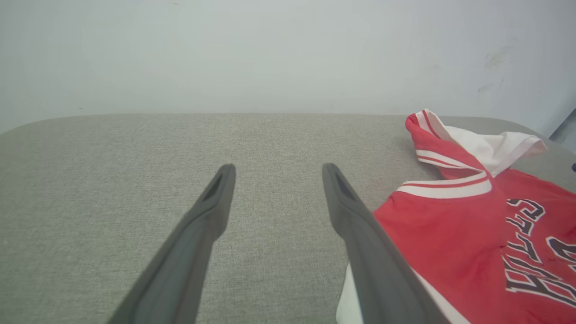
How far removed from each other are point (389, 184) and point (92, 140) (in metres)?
0.413

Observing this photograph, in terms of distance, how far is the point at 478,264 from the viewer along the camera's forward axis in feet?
0.560

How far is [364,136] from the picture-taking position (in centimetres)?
36.3

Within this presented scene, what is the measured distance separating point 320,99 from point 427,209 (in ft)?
1.447

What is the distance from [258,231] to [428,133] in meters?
0.257

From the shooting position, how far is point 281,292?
169 millimetres

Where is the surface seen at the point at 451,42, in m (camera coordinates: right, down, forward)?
(0.426, -0.292, 0.551)

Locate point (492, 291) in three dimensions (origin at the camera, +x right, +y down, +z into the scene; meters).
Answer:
(0.157, 0.104, 0.157)

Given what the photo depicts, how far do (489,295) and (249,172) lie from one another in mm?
243

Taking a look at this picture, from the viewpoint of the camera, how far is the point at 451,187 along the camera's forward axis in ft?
0.713

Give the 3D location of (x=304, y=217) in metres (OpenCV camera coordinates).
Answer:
(0.018, 0.063, 0.223)

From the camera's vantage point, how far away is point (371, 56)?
1.796ft

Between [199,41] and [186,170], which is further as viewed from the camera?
[199,41]

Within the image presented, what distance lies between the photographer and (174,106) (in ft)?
1.811

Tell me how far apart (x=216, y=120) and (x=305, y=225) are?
26.2 centimetres

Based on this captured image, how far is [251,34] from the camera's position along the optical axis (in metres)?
0.480

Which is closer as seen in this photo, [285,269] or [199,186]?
[285,269]

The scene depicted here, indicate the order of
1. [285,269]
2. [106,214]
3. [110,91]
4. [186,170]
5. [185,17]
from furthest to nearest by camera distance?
[110,91]
[185,17]
[186,170]
[106,214]
[285,269]

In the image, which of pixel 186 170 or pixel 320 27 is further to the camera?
pixel 320 27

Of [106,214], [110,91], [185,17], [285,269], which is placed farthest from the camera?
[110,91]

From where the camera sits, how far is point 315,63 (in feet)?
1.765

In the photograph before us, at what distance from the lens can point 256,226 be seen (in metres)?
0.211

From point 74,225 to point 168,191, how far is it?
0.084 meters
